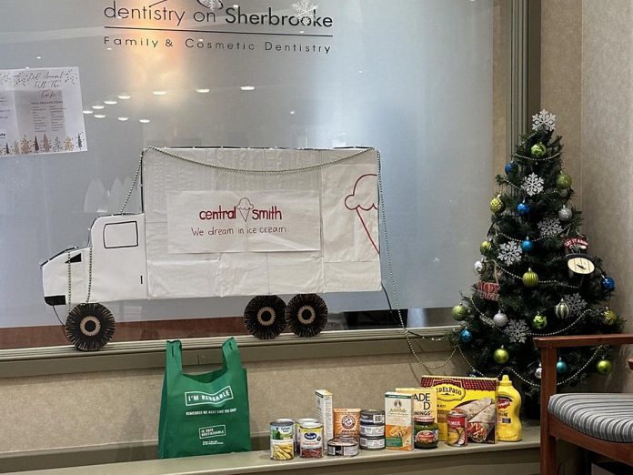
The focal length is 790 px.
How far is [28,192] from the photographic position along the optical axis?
3234 mm

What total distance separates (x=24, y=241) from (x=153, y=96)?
2.65 feet

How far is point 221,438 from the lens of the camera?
3105 millimetres

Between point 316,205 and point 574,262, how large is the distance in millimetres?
1128

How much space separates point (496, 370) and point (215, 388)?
1.25m

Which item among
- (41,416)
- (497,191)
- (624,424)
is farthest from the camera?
(497,191)

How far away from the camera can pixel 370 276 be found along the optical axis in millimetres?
3564

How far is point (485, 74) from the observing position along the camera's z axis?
3752mm

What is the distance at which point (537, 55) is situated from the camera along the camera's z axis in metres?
3.71

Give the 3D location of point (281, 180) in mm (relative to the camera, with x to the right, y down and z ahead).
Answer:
(-154, -250, 3475)

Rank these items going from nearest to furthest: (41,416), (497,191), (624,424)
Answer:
(624,424)
(41,416)
(497,191)

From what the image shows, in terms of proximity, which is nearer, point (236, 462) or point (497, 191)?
point (236, 462)

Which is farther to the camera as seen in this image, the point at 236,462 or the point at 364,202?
the point at 364,202

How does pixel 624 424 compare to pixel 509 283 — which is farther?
pixel 509 283

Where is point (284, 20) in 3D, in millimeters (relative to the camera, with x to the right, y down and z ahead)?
(-143, -963, 3512)

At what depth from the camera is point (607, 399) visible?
9.36 feet

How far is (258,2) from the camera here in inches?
137

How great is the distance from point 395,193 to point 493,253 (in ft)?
1.73

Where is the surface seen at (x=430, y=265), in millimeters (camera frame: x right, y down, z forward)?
(531, 129, 3684)

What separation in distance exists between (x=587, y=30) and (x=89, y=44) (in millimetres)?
2265

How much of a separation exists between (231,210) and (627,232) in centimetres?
172

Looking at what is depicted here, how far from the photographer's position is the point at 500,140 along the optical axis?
3.77 meters

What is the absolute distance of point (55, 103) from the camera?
3244mm
